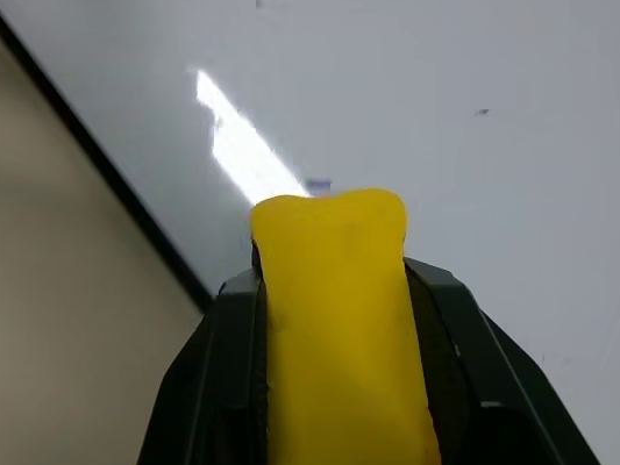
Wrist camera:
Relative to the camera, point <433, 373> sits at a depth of 8 cm.
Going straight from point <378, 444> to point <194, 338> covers 3 cm.
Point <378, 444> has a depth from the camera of 7 cm.
